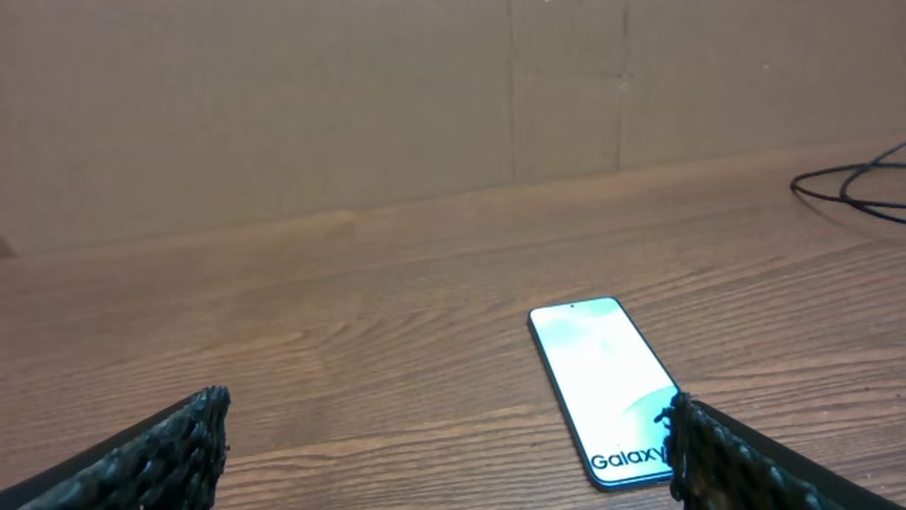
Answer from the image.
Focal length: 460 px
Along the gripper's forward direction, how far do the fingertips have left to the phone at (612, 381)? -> 6.5 inches
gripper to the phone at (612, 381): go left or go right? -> right
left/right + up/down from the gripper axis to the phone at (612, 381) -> right by 4.1 inches, then down by 5.4 inches
